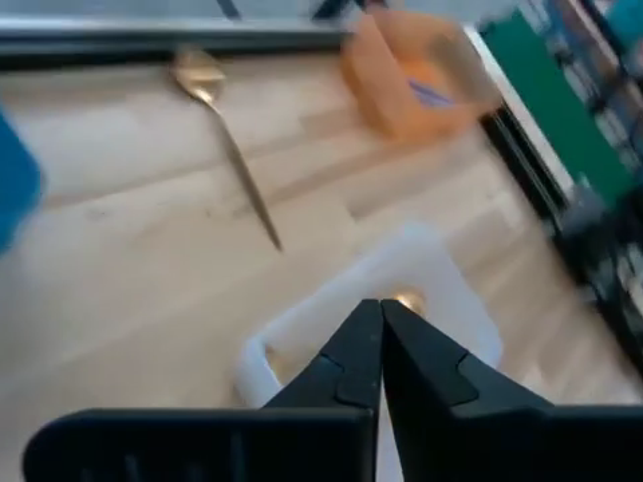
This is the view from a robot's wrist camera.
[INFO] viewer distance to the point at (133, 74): 33cm
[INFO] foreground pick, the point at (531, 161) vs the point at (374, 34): the point at (374, 34)
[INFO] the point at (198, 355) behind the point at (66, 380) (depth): 4cm
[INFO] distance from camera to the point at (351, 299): 36cm
